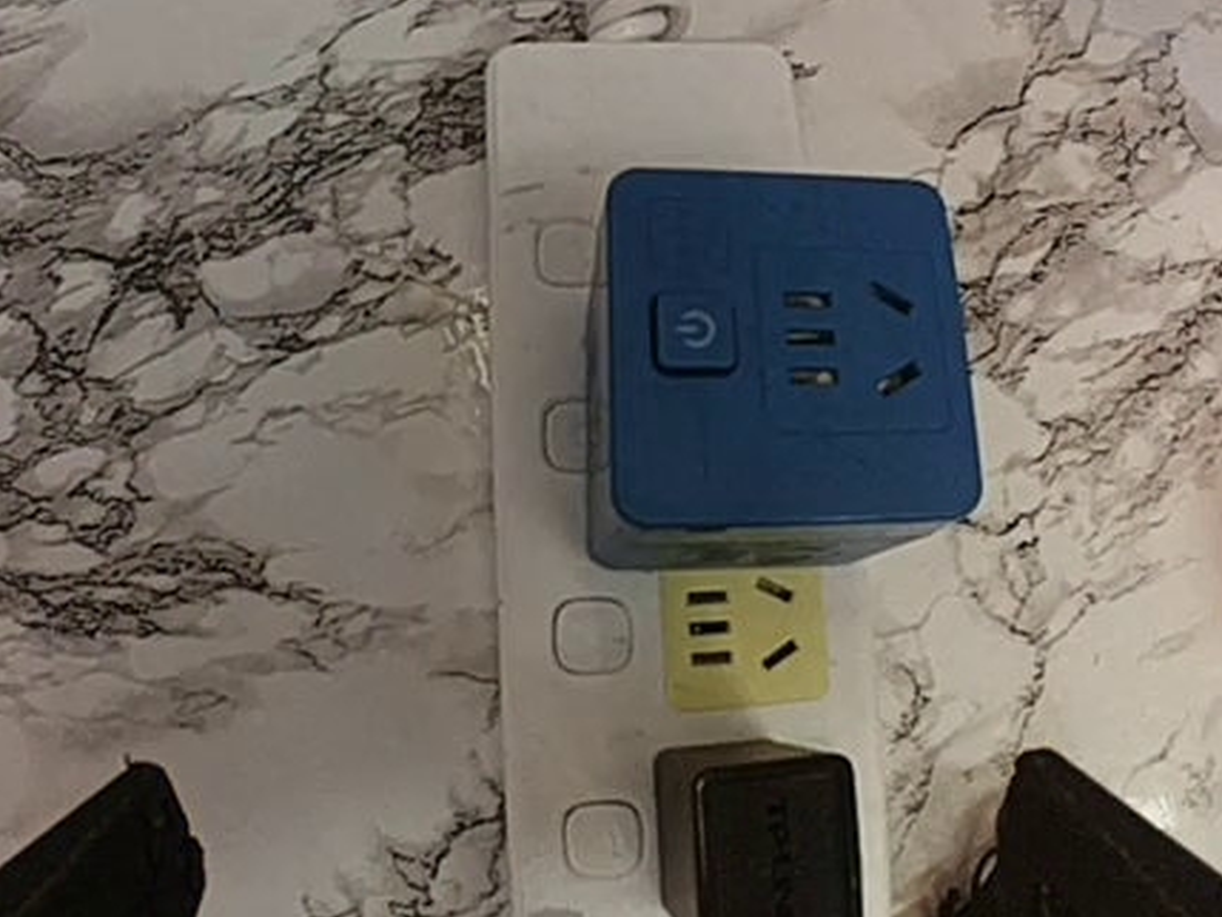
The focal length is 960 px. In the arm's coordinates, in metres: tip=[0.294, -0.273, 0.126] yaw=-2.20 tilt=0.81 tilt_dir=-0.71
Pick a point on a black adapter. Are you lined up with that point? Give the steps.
Black adapter: at (753, 818)
Going straight down, the gripper lands at: (561, 763)
Gap right in the picture ~ 0.027 m
Gap up in the picture ~ -0.006 m
Picture right, in the arm's axes = (cos(yaw), sin(yaw)) = (cos(-2.20), sin(-2.20)) = (-0.589, -0.808)
Picture up, in the arm's axes = (-sin(yaw), cos(yaw)) = (0.808, -0.589)
Move = gap right * picture right + gap up * picture up = 0.027 * (-0.589, -0.808) + (-0.006) * (0.808, -0.589) = (-0.021, -0.018) m
Target = tip + move = (0.294, -0.273) + (-0.021, -0.018) = (0.273, -0.291) m
Length of the move = sqrt((-0.021)**2 + (-0.018)**2) = 0.028 m
Lined up (within 0.02 m)? 0.028 >= 0.02, so no
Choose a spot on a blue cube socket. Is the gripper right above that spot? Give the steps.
Blue cube socket: at (779, 394)
Going straight down, the gripper lands at: (561, 763)
Gap right in the picture ~ 0.031 m
Gap up in the picture ~ 0.058 m
Picture right, in the arm's axes = (cos(yaw), sin(yaw)) = (cos(-2.20), sin(-2.20)) = (-0.589, -0.808)
Picture up, in the arm's axes = (-sin(yaw), cos(yaw)) = (0.808, -0.589)
Move = gap right * picture right + gap up * picture up = 0.031 * (-0.589, -0.808) + 0.058 * (0.808, -0.589) = (0.029, -0.059) m
Target = tip + move = (0.294, -0.273) + (0.029, -0.059) = (0.323, -0.332) m
Length of the move = sqrt(0.029**2 + (-0.059)**2) = 0.066 m
Lined up (within 0.02 m)? 0.066 >= 0.02, so no
